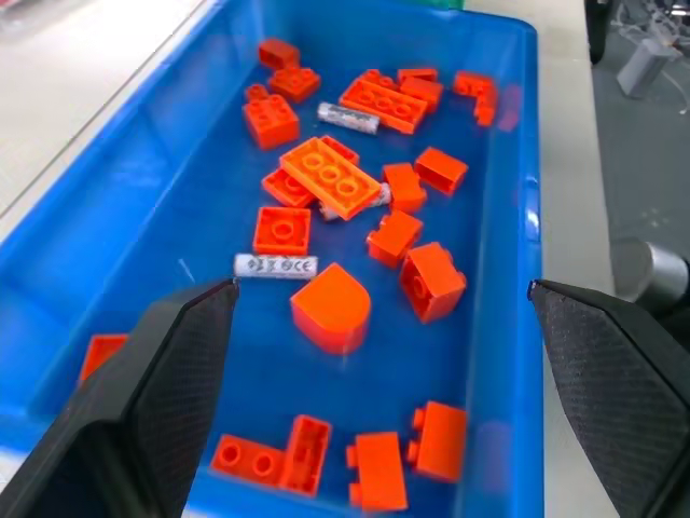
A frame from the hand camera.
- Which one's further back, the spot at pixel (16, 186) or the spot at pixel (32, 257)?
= spot at pixel (16, 186)
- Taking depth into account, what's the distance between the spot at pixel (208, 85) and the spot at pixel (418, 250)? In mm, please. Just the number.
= 189
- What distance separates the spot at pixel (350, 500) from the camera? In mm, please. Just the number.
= 163
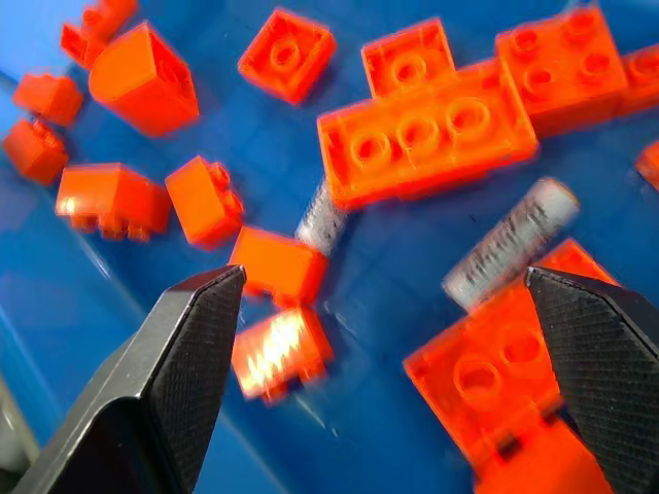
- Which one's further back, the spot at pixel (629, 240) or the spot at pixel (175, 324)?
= spot at pixel (629, 240)
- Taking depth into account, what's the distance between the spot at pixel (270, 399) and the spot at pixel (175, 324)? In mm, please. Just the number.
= 88
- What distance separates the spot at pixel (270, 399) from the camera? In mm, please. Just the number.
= 146
